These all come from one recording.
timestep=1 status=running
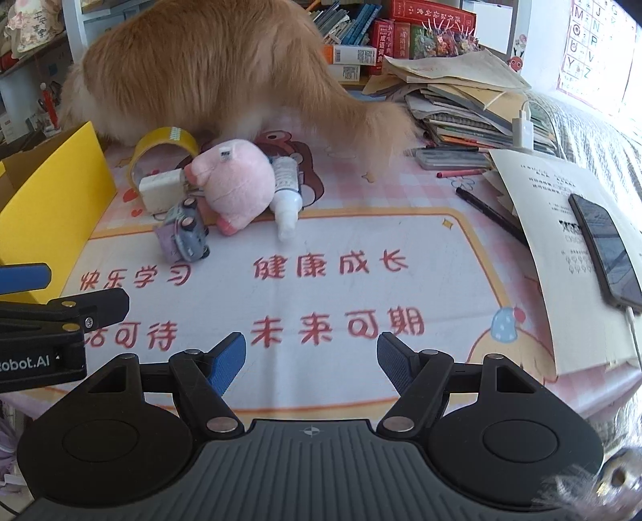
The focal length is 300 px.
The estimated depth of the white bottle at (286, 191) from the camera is 279 millimeters.
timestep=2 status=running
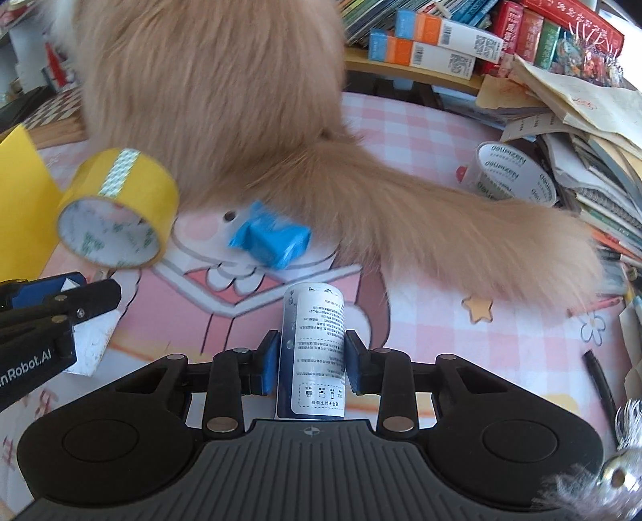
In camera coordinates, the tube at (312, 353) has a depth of 116 millimeters.
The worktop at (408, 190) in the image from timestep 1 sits 336 millimeters from the camera.
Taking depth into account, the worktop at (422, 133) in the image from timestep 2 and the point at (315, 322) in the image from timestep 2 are 267 millimeters apart.
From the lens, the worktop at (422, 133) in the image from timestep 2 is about 288 millimeters away.
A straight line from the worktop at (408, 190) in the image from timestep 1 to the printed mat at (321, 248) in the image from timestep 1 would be 143 millimeters long.
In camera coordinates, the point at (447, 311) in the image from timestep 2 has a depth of 176 millimeters.
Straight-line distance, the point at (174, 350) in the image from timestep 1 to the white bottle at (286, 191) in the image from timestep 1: 173 millimeters.
